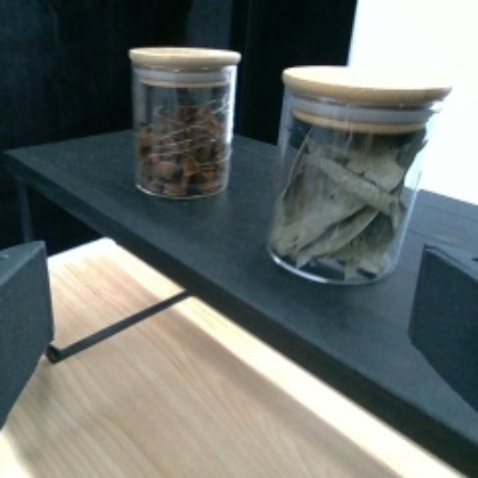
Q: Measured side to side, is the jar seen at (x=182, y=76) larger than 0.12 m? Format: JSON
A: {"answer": false}
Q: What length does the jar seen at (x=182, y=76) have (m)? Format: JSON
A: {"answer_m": 0.087}
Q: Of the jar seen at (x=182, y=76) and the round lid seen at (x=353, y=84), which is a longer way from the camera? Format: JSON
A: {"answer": "jar"}
